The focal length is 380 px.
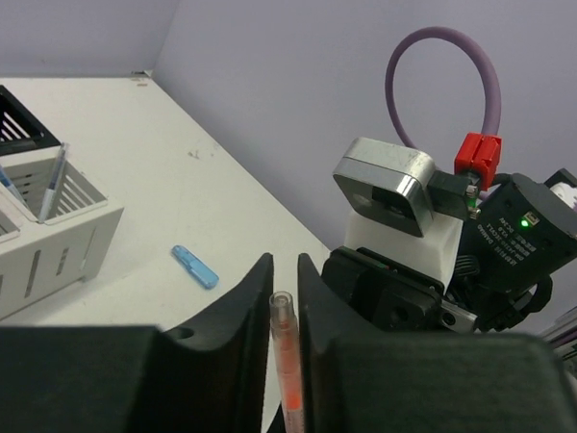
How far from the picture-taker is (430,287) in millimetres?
177

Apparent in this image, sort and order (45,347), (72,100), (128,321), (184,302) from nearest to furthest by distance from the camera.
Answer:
(45,347)
(128,321)
(184,302)
(72,100)

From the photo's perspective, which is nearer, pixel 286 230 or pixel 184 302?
pixel 184 302

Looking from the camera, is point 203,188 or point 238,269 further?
point 203,188

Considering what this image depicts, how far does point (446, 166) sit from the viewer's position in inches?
26.86

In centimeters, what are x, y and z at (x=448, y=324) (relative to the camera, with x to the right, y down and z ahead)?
(7.4, 5.0, 17.0)

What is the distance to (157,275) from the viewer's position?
0.54 metres

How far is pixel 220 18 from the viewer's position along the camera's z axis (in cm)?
82.3

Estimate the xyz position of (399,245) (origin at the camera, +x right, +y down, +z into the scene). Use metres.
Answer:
(0.056, 0.015, 0.187)

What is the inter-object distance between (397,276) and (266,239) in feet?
1.80

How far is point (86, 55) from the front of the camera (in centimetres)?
78.3

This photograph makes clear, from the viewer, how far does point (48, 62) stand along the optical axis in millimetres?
733

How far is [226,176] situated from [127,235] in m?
0.28

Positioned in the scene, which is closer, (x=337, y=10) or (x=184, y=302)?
(x=184, y=302)

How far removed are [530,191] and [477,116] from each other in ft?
1.62

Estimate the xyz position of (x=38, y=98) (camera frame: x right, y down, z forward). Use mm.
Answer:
(-428, -202, 653)

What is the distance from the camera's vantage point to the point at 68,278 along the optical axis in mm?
432

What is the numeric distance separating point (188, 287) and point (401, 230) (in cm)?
43.0

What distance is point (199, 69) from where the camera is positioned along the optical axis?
2.912ft

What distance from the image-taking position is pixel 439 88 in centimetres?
65.3

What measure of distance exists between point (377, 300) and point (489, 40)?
23.90 inches

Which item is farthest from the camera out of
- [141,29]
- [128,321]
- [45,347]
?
[141,29]

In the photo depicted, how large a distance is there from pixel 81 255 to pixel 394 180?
38.1 centimetres
